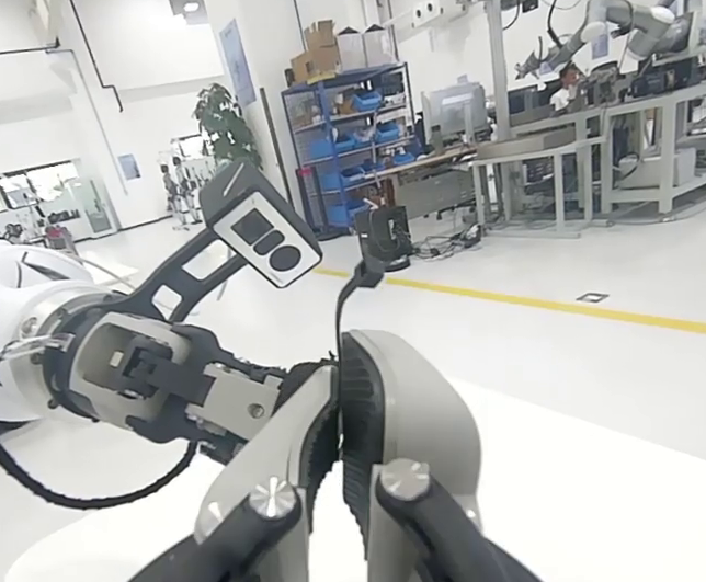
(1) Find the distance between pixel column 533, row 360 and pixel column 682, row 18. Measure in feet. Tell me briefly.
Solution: Roughly 9.3 feet in a straight line.
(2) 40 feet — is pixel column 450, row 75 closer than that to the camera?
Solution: Yes.
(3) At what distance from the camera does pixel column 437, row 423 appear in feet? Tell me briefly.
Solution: 0.3 feet or so.
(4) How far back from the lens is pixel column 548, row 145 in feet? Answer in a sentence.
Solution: It's roughly 12.6 feet from the lens.
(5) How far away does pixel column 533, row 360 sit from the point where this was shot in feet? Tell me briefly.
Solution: 6.9 feet, roughly.
